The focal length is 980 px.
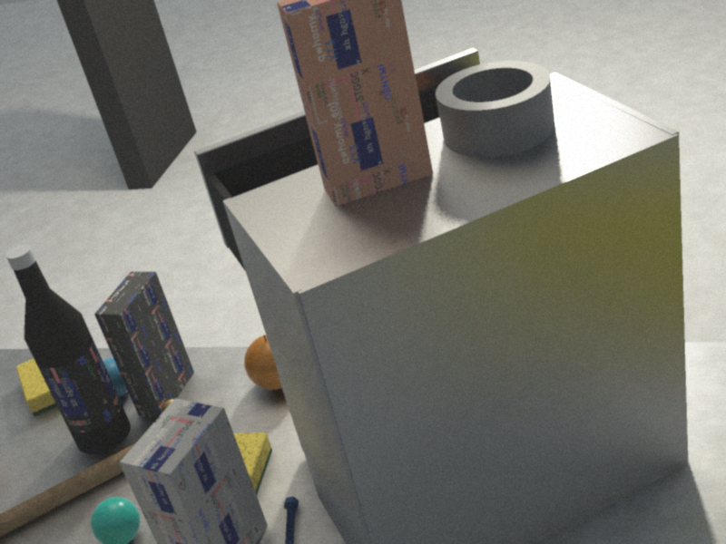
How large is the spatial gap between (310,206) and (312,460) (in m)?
0.321

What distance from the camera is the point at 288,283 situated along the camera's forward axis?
790 mm

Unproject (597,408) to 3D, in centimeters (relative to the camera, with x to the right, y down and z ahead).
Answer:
(23.6, 13.7, 98.1)

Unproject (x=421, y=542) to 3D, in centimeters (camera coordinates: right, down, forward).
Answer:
(5.8, 26.7, 96.2)

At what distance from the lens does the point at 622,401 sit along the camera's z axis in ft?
3.252

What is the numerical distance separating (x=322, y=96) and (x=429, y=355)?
9.57 inches

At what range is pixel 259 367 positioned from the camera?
1.299 meters

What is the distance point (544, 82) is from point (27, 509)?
0.807 meters

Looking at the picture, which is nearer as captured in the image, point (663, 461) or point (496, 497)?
point (496, 497)

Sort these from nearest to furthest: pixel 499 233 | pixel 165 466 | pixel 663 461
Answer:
pixel 499 233 < pixel 165 466 < pixel 663 461

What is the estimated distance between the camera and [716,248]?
252.8 centimetres

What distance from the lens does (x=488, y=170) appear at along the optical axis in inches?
34.66

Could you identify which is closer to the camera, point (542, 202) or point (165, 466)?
point (542, 202)

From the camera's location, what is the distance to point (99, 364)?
49.73 inches

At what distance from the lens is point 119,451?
1.299m

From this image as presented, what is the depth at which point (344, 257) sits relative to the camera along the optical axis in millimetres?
806

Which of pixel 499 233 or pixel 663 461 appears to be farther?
pixel 663 461

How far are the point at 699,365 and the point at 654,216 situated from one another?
386 millimetres

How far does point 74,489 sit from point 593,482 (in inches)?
25.09

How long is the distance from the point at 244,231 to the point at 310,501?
1.342ft

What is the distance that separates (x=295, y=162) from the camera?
110.5 centimetres

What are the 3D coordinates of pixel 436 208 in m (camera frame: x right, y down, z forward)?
(0.064, -0.055, 0.843)

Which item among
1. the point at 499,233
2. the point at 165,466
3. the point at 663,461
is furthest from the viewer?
the point at 663,461
